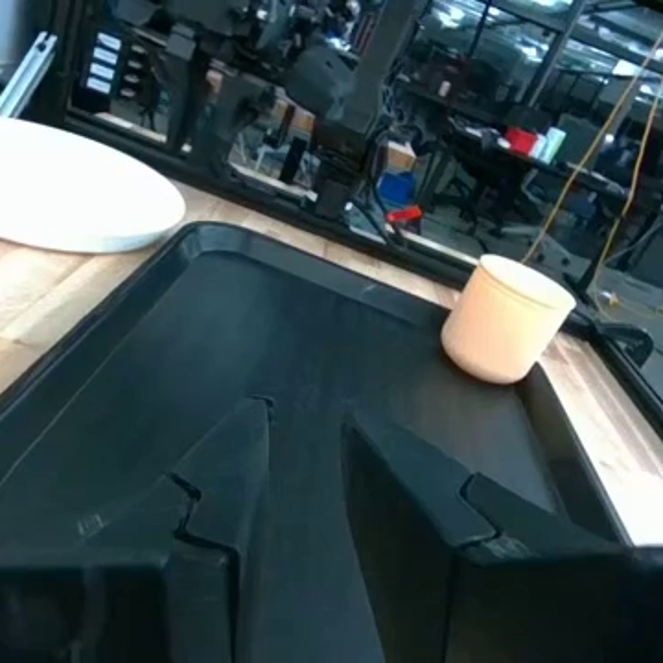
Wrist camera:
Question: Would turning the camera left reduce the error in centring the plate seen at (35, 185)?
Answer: yes

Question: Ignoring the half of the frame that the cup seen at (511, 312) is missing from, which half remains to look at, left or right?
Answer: right

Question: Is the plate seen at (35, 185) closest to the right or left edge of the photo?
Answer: left

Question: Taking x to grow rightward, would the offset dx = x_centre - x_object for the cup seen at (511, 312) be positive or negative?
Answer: negative

